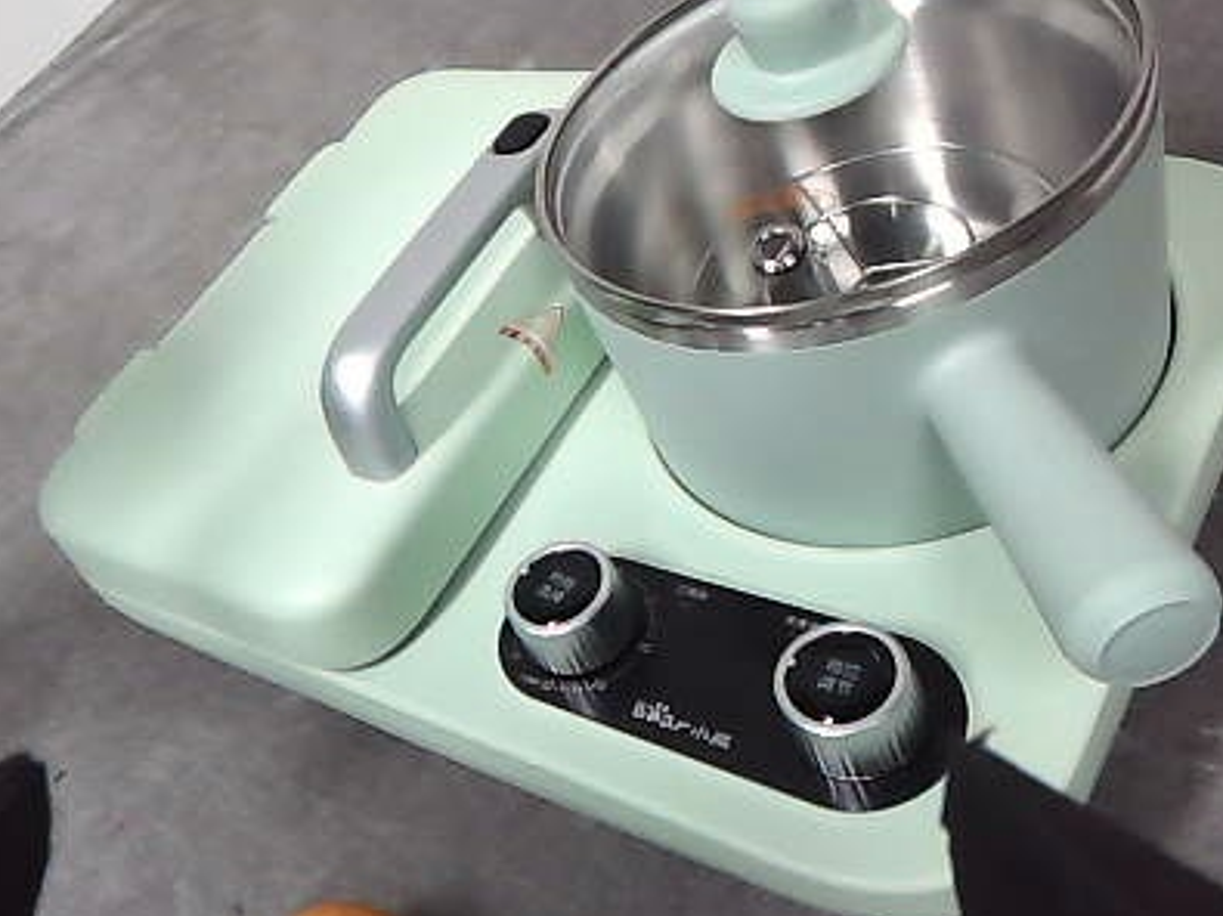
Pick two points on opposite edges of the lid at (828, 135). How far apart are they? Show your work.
Physical span: about 15.2 cm
Endpoints: (540, 180), (1152, 85)
Span in pixels = sqrt((1152 - 540)^2 + (180 - 85)^2) = 619 px
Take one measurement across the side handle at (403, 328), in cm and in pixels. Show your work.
Physical span: about 10.7 cm
Endpoints: (347, 464), (472, 164)
Span in pixels = sqrt((472 - 347)^2 + (464 - 164)^2) = 325 px
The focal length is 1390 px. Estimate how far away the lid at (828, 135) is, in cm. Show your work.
Depth = focal length * physical span / span in pixels = 1390 * 15.2 / 619 = 34.1 cm
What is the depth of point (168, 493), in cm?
46.3
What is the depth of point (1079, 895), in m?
0.097
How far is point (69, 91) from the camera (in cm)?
94.9
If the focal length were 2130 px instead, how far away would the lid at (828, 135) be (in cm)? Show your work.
Depth = focal length * physical span / span in pixels = 2130 * 15.2 / 619 = 52.3 cm
